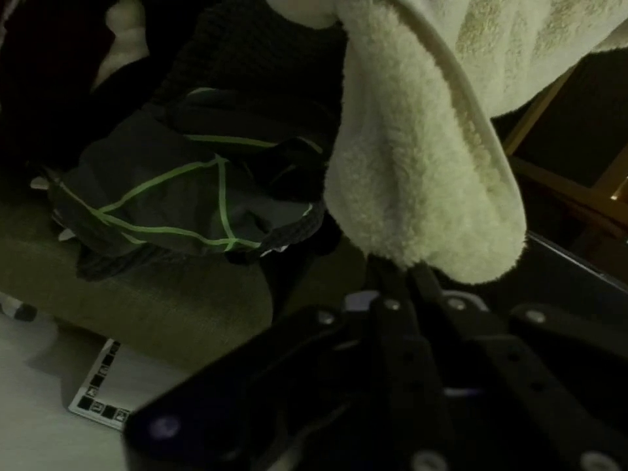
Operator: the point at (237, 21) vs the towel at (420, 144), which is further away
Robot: point at (237, 21)
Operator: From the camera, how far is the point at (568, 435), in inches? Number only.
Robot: 2.9
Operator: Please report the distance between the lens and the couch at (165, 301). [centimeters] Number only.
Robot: 78.4
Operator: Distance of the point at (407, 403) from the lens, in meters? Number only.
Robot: 0.084
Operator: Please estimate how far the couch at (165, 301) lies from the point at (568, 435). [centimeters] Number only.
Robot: 76.8
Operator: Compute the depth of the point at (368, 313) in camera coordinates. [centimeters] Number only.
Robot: 12.7
